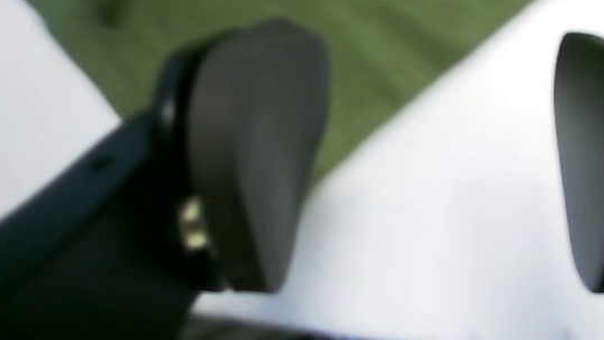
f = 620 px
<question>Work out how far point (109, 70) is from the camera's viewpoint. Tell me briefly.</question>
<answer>Approximately 219 millimeters.</answer>
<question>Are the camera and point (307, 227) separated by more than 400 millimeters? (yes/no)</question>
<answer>no</answer>
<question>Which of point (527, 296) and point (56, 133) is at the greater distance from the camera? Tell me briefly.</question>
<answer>I think point (56, 133).</answer>
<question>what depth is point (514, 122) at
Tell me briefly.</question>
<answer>Depth: 181 millimeters.</answer>
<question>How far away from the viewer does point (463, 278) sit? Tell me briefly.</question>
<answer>Approximately 186 millimeters.</answer>
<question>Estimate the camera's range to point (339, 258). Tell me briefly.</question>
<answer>About 197 millimeters from the camera.</answer>
